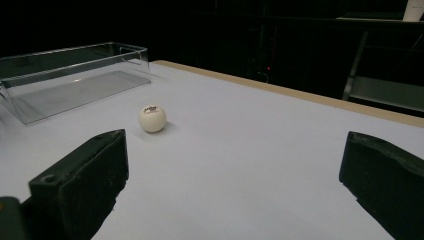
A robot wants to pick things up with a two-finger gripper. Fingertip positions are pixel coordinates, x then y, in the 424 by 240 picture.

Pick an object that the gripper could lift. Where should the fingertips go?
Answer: [[135, 125], [172, 127]]

